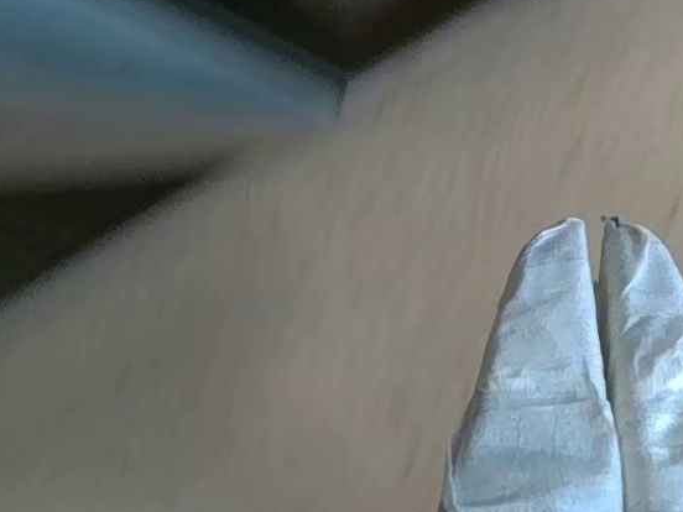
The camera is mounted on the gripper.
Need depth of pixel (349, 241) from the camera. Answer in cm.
22.2 cm.
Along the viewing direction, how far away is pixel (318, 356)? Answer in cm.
I'd estimate 22.5 cm.
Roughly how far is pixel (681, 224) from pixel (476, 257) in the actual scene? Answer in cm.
About 5.2 cm, straight-line.
